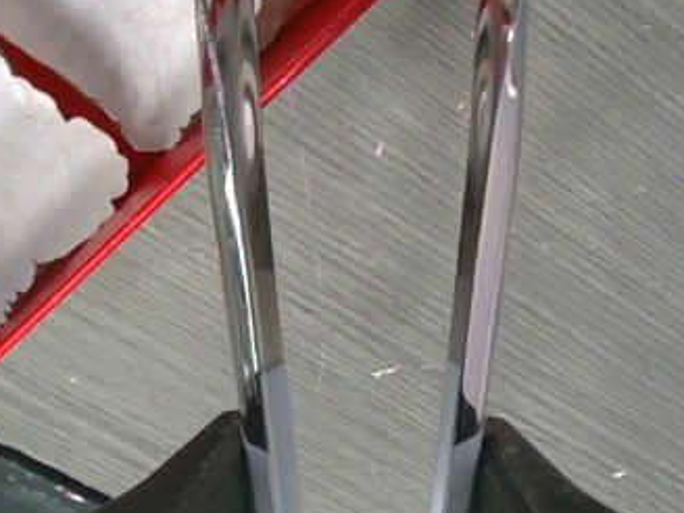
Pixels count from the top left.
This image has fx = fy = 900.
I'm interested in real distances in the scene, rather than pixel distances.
Straight-line distance, pixel (5, 103) to pixel (409, 447)? Round it.
6 inches
Where along the depth axis is pixel (674, 74), counting from the camera? Round it.
8 inches
Pixel (428, 242) is how far from the camera? Round it.
9 inches
Which is the more faraway one, pixel (359, 336) or pixel (151, 105)?
Pixel (359, 336)
What's the distance from my viewpoint to pixel (409, 447)? Round it.
11 inches
Distance, pixel (151, 105) to pixel (674, 74)? Round it.
5 inches
How far into the scene is pixel (5, 103), counting from the camera? Round it.
9 inches
Distance from pixel (359, 336) to pixel (670, 286)? Round it.
3 inches
